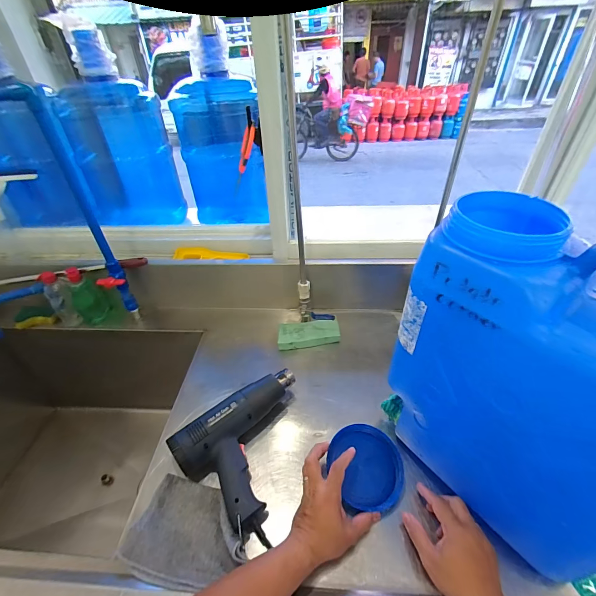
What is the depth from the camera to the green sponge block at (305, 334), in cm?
76.8
